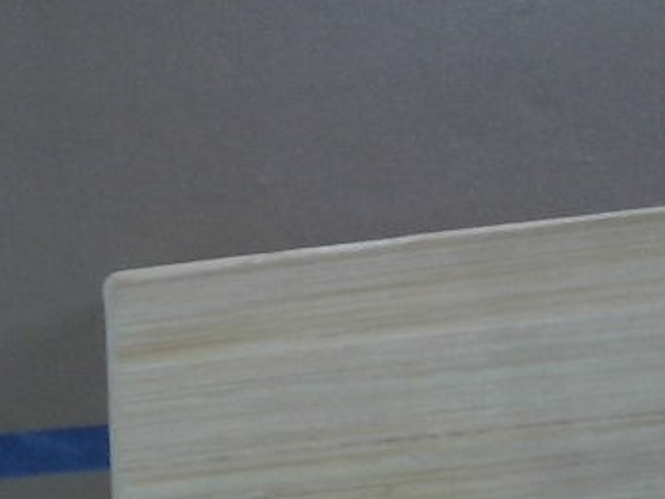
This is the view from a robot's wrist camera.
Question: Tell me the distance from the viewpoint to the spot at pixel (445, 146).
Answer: That's 210 mm.

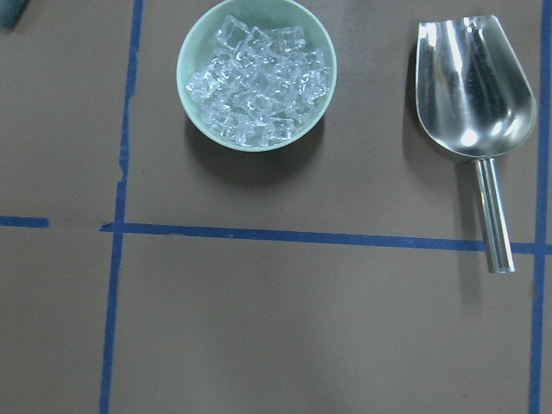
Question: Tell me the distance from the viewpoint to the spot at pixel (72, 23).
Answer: That's 407 mm.

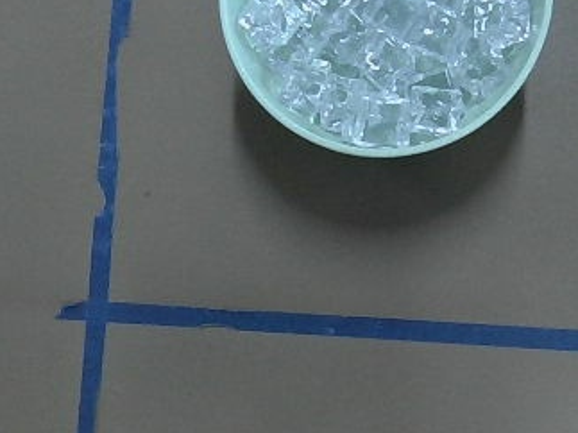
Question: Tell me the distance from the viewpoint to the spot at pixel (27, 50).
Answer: That's 428 mm.

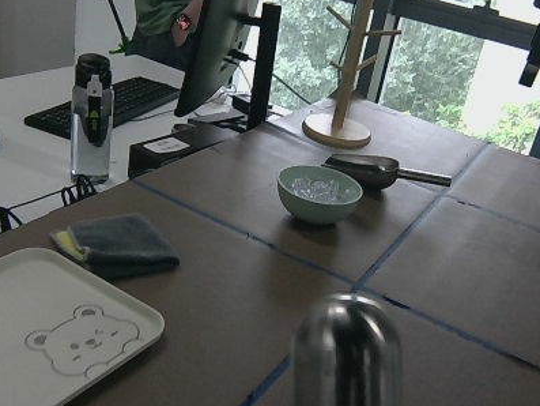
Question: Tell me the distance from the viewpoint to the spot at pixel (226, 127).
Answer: That's 1415 mm.

